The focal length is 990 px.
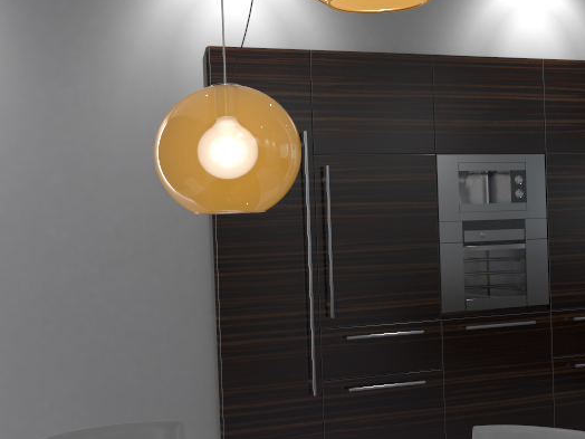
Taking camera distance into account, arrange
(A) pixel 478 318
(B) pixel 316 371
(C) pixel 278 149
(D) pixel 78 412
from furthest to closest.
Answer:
1. (A) pixel 478 318
2. (B) pixel 316 371
3. (D) pixel 78 412
4. (C) pixel 278 149

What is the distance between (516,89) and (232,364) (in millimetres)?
2476

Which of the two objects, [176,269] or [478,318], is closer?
[176,269]

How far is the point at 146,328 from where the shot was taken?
5351 mm

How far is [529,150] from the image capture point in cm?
623

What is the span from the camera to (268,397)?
18.2ft

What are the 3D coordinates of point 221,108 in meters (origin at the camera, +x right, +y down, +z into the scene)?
(-0.16, -0.25, 2.27)

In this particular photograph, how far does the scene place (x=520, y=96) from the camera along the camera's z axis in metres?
6.21

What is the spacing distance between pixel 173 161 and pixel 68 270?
3.08 meters

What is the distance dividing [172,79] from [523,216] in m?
2.36

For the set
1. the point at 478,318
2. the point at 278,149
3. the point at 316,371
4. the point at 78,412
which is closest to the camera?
the point at 278,149

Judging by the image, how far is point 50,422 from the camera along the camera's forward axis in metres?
5.15

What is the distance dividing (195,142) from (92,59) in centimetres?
321

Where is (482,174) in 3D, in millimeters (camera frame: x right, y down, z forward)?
(1233, -288, 6407)

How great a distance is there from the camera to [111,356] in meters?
5.28

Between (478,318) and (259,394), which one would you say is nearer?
(259,394)

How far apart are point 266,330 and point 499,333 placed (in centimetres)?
155

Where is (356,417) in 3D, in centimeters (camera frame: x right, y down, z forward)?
(37, 115, 574)

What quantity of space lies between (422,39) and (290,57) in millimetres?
906

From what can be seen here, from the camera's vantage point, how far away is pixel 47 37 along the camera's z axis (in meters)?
5.19

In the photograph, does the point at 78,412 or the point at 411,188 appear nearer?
the point at 78,412

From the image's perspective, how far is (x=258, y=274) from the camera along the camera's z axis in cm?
554

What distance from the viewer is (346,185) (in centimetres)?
575
